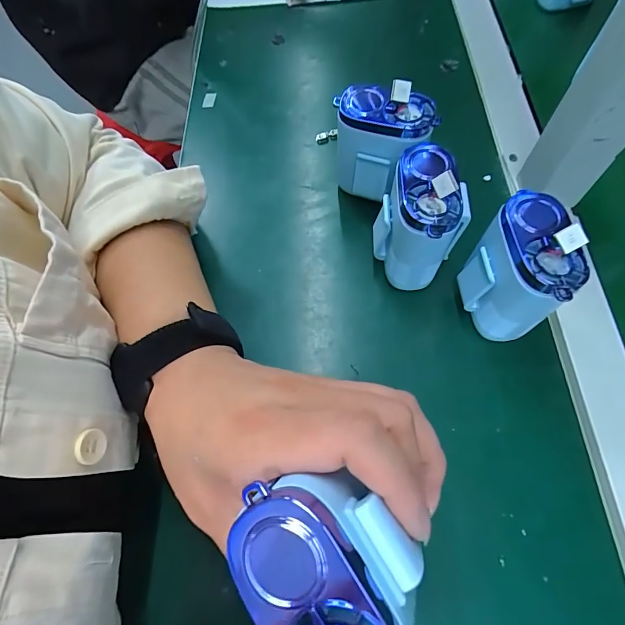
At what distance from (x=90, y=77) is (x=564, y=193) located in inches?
30.33

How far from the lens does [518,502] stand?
0.236 meters

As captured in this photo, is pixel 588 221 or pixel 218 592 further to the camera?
pixel 588 221

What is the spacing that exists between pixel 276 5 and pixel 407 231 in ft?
1.375

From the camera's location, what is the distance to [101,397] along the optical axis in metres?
0.181

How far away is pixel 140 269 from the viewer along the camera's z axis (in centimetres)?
24.3

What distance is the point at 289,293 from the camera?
1.009 feet

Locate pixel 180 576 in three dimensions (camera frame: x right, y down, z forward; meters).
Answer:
(-0.075, 0.150, 0.220)

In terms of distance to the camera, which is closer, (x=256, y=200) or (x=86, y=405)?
(x=86, y=405)

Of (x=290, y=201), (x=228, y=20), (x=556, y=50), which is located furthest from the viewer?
(x=228, y=20)

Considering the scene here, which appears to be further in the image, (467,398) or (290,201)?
(290,201)

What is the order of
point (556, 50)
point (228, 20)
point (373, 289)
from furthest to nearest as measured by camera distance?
point (228, 20) > point (556, 50) > point (373, 289)

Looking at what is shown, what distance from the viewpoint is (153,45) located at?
0.667 meters

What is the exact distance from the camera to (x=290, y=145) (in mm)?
376

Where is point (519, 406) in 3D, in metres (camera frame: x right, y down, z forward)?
(0.138, 0.063, 0.258)

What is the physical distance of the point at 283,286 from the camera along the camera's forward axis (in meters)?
0.311

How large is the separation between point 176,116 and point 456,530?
28.70 inches

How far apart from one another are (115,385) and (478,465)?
0.219m

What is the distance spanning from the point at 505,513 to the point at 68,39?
2.887ft

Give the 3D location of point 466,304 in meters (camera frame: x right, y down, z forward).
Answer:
(0.106, -0.006, 0.267)

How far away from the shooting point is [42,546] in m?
0.153

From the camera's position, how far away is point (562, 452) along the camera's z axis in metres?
0.240

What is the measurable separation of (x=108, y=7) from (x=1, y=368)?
71.0cm
